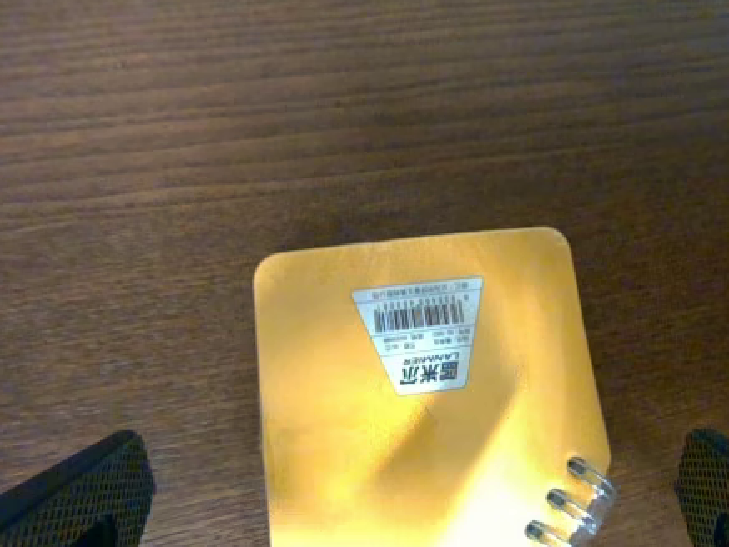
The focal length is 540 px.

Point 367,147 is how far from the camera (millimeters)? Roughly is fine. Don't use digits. One hundred fifty-five millimetres
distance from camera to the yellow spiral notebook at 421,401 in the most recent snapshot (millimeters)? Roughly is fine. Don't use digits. One hundred twenty-five millimetres
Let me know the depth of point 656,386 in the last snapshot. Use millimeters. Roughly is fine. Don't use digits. One hundred thirty-nine millimetres
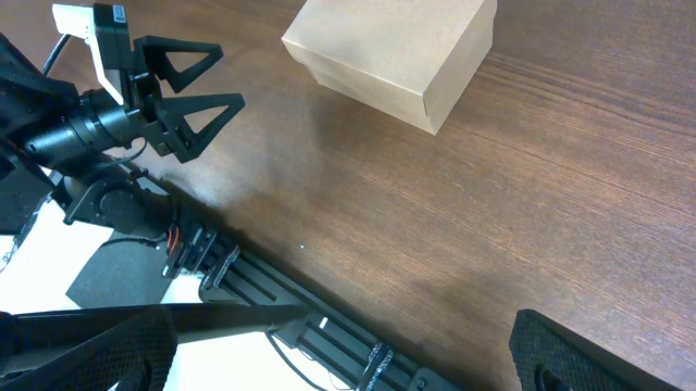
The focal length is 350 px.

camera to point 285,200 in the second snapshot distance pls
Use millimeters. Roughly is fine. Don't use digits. Four hundred seventy-eight millimetres
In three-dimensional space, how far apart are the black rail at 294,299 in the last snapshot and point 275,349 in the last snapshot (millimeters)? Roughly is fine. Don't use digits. Sixty-eight millimetres
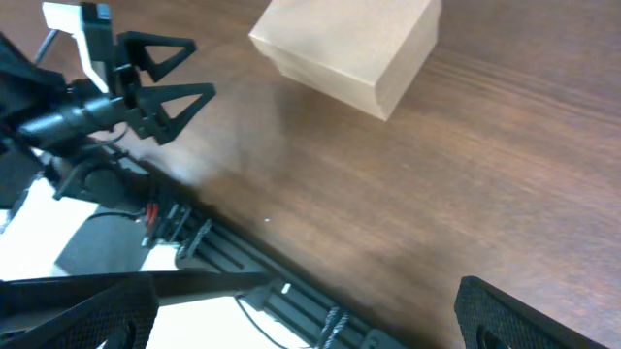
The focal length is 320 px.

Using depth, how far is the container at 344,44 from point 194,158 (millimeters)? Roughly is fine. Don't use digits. Three hundred eleven millimetres
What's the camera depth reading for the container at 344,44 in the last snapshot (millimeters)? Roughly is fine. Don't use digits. Three hundred sixty-two millimetres
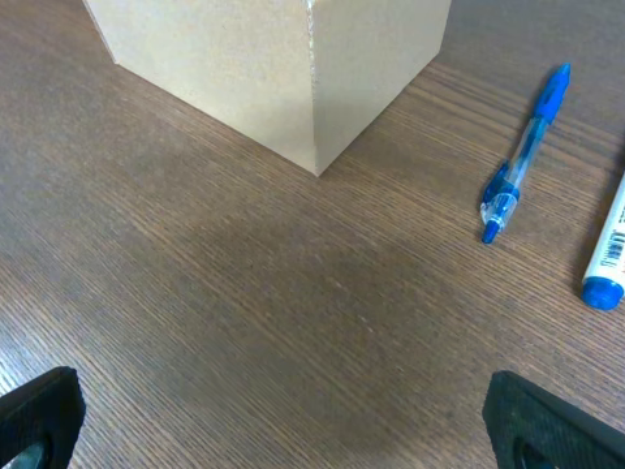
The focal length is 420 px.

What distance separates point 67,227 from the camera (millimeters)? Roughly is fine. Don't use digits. Two hundred thirty-two millimetres
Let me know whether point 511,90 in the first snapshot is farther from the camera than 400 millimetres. No
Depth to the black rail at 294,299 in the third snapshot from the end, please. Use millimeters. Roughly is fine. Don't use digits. Four hundred seventeen millimetres
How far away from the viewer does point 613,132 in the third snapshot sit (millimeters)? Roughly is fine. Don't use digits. Three hundred thirty-eight millimetres
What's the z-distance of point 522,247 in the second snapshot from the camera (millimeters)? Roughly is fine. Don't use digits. Three hundred sixty-three millimetres
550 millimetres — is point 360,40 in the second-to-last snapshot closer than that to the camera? Yes
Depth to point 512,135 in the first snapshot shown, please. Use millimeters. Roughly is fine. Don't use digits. One hundred fifty-five millimetres
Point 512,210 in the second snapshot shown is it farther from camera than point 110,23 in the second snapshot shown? Yes
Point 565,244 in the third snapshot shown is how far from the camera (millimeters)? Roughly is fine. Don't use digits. Three hundred twenty-six millimetres
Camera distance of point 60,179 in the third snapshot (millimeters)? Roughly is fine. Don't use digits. Three hundred seventy-seven millimetres
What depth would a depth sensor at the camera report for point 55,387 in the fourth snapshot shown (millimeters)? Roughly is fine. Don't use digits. Eighty-one millimetres
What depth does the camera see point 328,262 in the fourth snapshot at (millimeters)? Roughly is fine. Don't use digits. Two hundred thirteen millimetres
